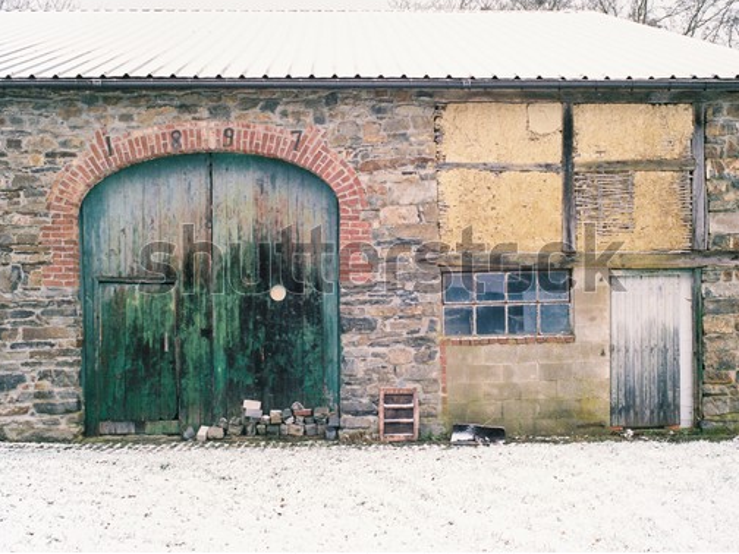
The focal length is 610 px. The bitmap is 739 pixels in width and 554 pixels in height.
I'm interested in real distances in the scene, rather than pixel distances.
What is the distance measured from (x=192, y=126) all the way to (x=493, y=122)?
2975mm

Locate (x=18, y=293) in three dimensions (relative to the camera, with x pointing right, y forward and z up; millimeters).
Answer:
(-3443, 6057, -165)

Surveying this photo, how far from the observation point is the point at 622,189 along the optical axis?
6146 millimetres

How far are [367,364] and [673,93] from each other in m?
4.12

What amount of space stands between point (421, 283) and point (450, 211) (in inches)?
30.6

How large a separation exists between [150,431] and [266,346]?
57.2 inches

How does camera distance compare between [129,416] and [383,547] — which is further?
[129,416]

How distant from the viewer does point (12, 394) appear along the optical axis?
238 inches

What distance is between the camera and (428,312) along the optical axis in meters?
6.09

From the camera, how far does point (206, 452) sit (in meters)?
5.80

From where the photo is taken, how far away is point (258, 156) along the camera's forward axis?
616 centimetres

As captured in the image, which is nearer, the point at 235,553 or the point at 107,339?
the point at 235,553

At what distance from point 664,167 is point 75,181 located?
19.3 ft

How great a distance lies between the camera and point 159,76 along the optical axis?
574cm

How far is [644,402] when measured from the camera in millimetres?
6261

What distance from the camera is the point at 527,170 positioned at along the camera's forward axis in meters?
6.11

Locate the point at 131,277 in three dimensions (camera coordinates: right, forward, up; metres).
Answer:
(-2.40, 6.20, -0.01)

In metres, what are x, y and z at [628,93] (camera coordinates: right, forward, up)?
(2.61, 6.10, 1.86)

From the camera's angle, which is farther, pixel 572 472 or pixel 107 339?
pixel 107 339

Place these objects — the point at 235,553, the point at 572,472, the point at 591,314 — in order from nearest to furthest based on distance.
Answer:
the point at 235,553 < the point at 572,472 < the point at 591,314

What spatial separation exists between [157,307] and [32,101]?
91.6 inches

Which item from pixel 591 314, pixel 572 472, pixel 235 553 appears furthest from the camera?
pixel 591 314

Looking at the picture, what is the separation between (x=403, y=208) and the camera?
6.06 m
